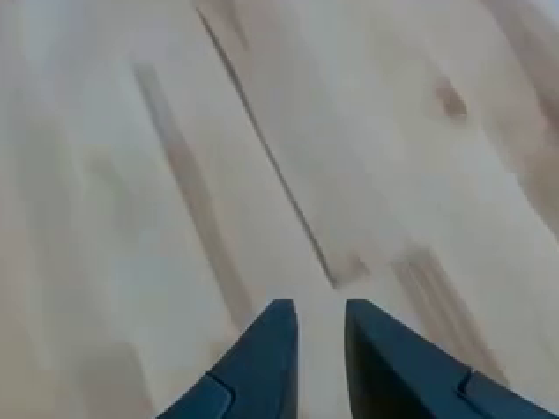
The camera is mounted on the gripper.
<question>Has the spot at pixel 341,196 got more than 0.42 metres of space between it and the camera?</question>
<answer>No</answer>
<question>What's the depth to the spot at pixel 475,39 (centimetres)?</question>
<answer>Maybe 26.3 centimetres.</answer>
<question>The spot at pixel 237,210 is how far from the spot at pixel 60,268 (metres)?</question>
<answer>Straight line: 0.087 metres.</answer>
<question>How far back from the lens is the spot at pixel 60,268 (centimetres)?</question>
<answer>The depth is 26.4 centimetres.</answer>
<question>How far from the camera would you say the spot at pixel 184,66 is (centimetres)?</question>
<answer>Depth: 29.1 centimetres.</answer>
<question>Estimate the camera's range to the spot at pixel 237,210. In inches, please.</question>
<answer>It's 10.1 inches away.</answer>
